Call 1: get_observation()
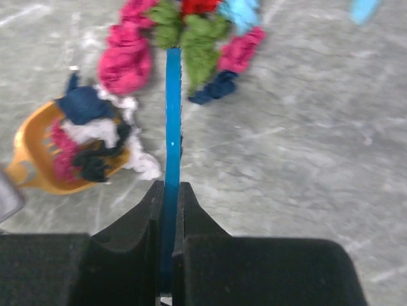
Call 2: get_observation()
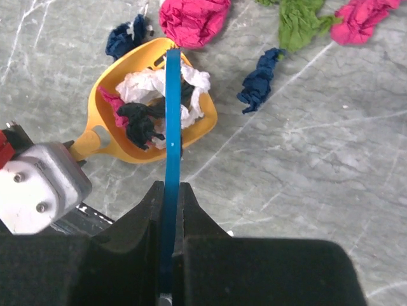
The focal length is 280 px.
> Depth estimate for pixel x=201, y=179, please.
31.7 cm
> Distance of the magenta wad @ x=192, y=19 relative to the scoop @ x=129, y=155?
14.3 cm
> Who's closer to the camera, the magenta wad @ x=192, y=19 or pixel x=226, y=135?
the magenta wad @ x=192, y=19
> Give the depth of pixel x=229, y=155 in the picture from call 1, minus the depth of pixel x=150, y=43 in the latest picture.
5.1 cm
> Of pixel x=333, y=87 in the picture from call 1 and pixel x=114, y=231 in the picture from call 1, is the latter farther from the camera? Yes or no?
no
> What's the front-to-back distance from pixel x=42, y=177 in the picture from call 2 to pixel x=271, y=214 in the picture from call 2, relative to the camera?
16.3 cm
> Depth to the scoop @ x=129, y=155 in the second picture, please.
27.8 cm
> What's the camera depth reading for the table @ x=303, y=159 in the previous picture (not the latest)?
29.9 cm
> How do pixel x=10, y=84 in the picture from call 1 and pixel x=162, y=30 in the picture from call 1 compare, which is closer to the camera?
pixel x=162, y=30 in the picture from call 1
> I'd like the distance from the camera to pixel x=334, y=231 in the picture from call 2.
28.9 cm
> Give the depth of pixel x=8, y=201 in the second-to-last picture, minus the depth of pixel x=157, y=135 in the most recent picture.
-9.8 cm
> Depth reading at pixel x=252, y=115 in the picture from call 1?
29.6 cm
